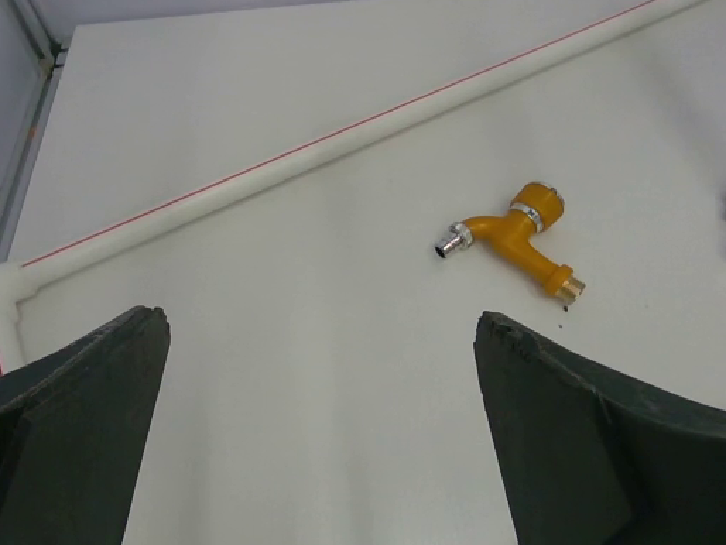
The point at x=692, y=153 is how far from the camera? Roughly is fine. Roughly 53 cm from the viewpoint.
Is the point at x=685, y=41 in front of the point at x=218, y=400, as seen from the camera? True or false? False.
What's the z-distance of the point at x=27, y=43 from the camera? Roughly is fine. I'd say 63 cm.
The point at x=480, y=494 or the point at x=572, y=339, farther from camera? The point at x=572, y=339 is further away.
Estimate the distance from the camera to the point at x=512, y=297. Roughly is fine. About 44 cm.
